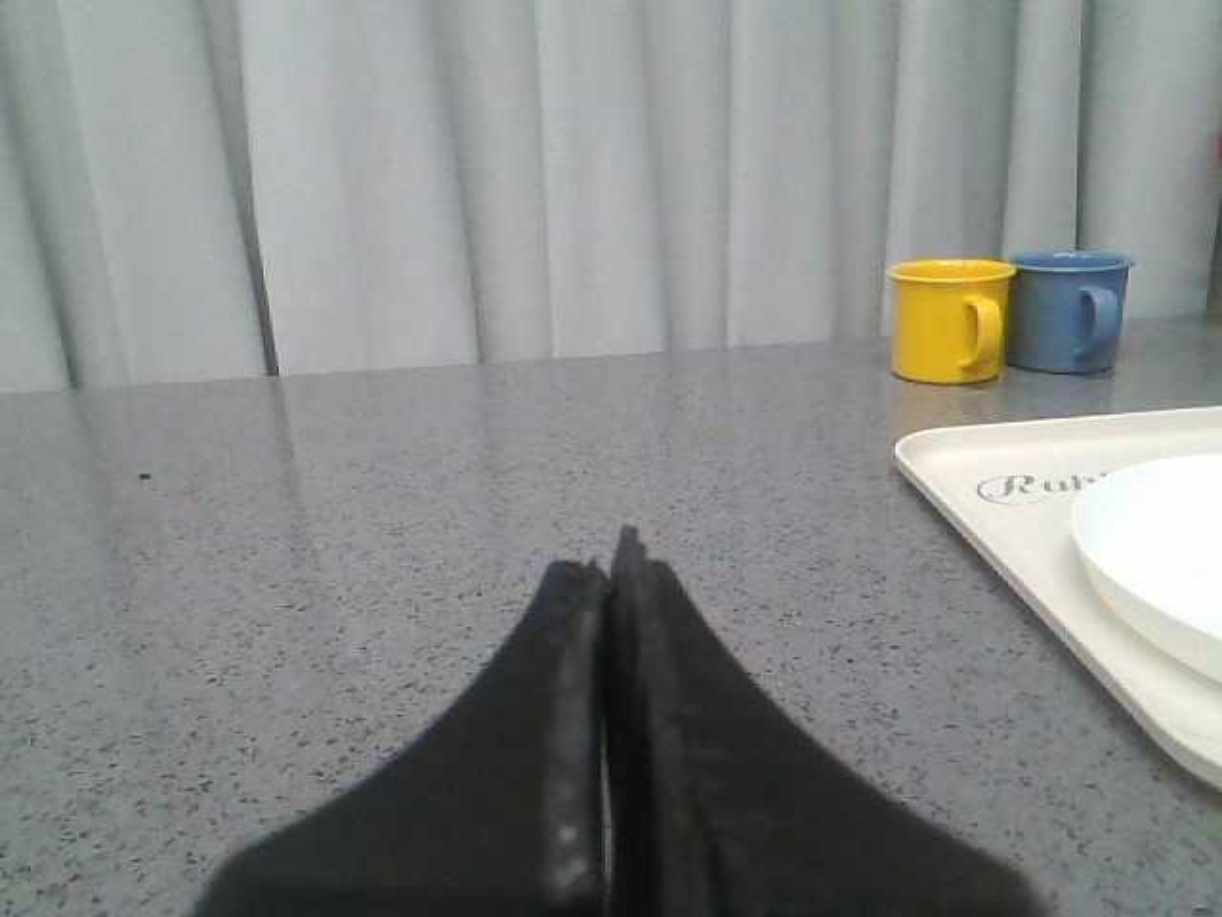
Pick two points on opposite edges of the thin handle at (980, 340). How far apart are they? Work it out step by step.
Physical size ≈ 4.5 cm
Opposite edges: (978, 367), (985, 296)
Size in pixels = √((985 - 978)² + (367 - 296)²) = 71 px
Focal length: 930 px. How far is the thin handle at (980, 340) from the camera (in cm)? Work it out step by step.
Depth = focal length · physical size / size in pixels = 930 · 4.5 / 71 = 58.9 cm
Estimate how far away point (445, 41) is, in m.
0.66
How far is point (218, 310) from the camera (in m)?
0.70
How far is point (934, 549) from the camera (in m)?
0.37
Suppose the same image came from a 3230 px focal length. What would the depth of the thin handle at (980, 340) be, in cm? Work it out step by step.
Depth = focal length · physical size / size in pixels = 3230 · 4.5 / 71 = 204.7 cm
